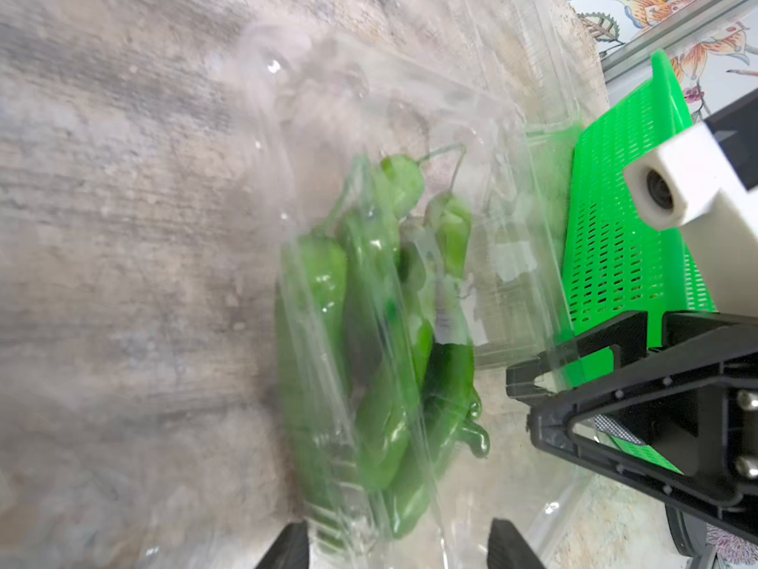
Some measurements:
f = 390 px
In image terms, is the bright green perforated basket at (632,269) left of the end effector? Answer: no
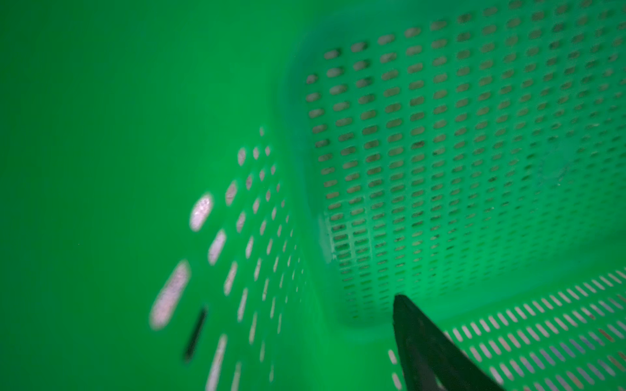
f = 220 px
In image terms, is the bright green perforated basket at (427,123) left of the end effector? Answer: no
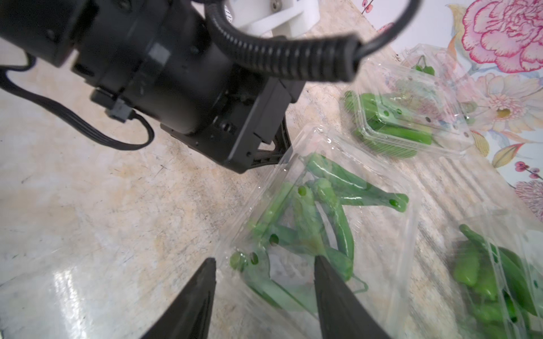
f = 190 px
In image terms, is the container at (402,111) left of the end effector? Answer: no
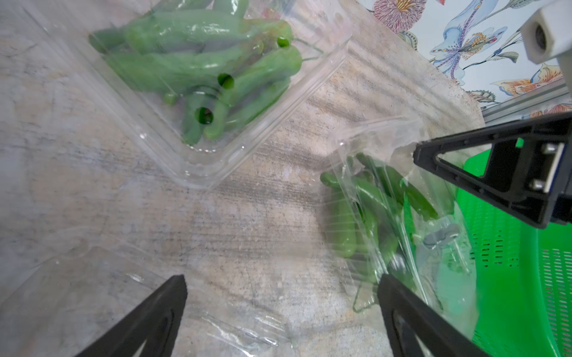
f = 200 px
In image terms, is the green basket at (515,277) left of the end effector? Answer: no
